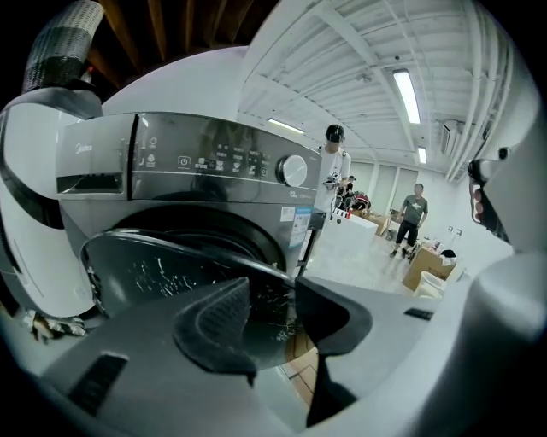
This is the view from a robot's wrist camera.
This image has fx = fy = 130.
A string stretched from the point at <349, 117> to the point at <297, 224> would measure 417.2 centimetres.
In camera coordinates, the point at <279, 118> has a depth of 364.9 centimetres.
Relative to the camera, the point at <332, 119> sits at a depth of 305.0 centimetres.
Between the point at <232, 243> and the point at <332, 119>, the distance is 443.8 centimetres.
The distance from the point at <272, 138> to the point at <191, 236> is 24.5 centimetres.
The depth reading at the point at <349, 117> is 271.2 centimetres.
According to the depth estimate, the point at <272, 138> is 23.5 centimetres from the camera.
